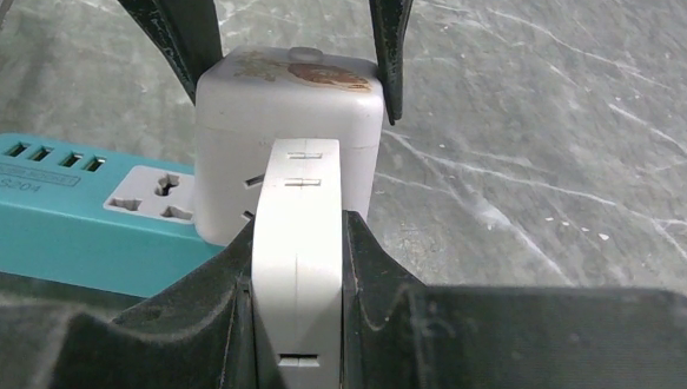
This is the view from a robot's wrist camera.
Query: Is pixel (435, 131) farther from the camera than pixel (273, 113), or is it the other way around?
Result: Pixel (435, 131).
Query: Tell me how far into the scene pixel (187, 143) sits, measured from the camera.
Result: About 25.6 cm.
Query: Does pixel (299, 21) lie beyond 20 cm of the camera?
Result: yes
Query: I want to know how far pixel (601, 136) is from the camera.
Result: 31.0 cm.
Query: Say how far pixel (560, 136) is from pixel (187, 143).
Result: Best guess: 21.3 cm.
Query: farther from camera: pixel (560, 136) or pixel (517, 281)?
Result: Farther: pixel (560, 136)
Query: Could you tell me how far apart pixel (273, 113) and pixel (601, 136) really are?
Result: Best guess: 24.0 cm.
